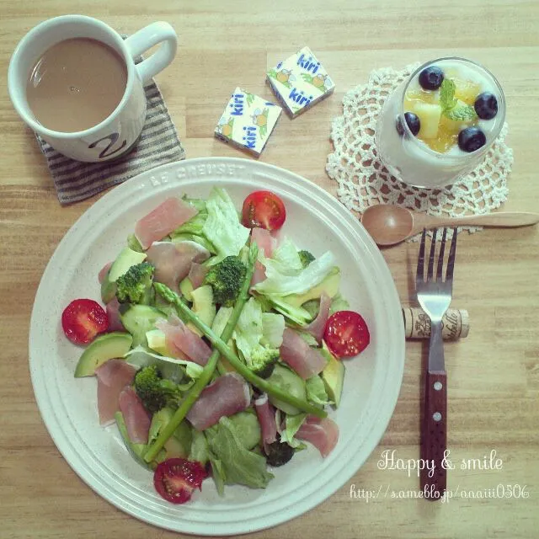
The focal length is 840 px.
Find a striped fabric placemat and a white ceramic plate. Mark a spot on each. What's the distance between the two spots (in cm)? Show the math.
Striped fabric placemat: pixel (120, 168), depth ≈ 59.6 cm
White ceramic plate: pixel (80, 395), depth ≈ 58.3 cm
Gap across the image ≈ 16.1 cm
Depth gap = 59.6 - 58.3 = 1.3 cm
Total distance = √(gap across the image² + depth gap²) = √(16.1² + 1.3²) = 16.2 cm
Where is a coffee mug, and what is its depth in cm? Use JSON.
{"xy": [130, 101], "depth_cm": 53.5}
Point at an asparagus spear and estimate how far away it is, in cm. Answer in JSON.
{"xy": [210, 363], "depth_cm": 55.1}
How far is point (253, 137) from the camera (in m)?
0.598
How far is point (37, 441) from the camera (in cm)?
59.0
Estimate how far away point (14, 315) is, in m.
0.595
